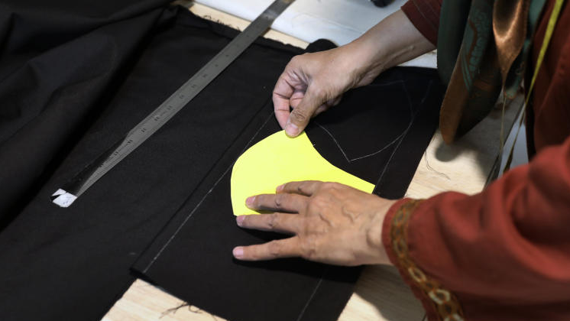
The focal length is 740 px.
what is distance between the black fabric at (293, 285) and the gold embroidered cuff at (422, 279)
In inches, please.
~5.8 in

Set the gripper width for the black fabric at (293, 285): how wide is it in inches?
~8.7 in

